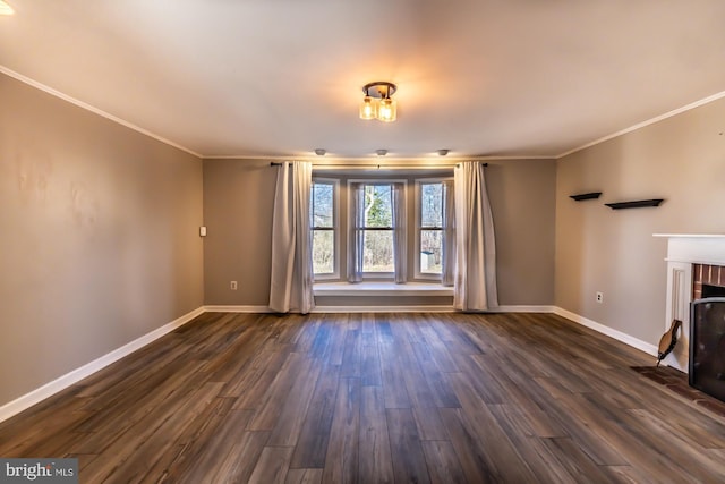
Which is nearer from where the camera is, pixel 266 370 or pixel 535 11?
pixel 535 11

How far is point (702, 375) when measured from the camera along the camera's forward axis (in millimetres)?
2484

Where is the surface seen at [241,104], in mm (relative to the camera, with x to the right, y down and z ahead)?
(-1026, -1166, 2691)

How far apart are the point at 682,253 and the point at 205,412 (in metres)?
4.09

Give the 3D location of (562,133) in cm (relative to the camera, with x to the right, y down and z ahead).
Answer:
(222, -121, 351)

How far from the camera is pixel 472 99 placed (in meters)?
2.56

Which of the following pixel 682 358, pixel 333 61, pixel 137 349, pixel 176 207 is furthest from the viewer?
pixel 176 207

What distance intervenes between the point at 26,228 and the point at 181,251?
195cm

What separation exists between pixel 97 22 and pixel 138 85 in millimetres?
787

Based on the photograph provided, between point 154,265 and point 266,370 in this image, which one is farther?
point 154,265

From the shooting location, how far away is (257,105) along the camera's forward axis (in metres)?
2.72

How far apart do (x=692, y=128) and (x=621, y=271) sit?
5.02ft

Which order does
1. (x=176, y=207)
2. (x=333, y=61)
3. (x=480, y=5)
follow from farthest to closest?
(x=176, y=207)
(x=333, y=61)
(x=480, y=5)

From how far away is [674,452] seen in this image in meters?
1.80

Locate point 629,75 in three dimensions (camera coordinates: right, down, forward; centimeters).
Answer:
(182, -114, 216)

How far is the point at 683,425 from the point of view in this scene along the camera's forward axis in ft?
6.71

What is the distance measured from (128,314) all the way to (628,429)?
426 centimetres

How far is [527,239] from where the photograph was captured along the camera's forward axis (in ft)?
15.5

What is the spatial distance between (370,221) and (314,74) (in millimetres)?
3170

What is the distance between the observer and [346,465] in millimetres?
1714

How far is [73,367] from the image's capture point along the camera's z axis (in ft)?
8.50

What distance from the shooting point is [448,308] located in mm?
4832

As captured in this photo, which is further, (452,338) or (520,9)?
(452,338)
